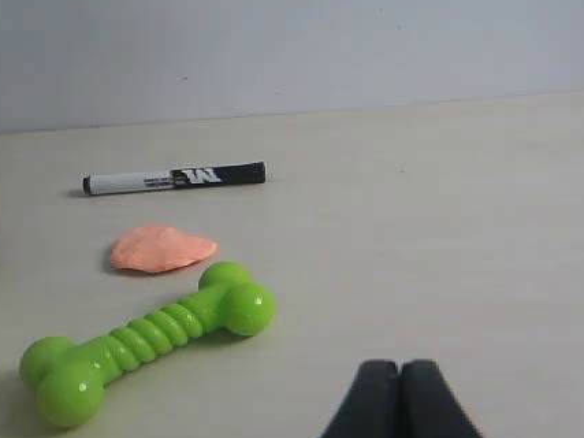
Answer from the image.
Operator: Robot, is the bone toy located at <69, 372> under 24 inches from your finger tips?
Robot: Yes
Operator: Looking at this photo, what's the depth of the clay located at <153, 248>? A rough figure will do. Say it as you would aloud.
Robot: Nineteen inches
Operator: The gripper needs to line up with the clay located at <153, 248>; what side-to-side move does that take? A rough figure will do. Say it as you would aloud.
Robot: Six inches to the left
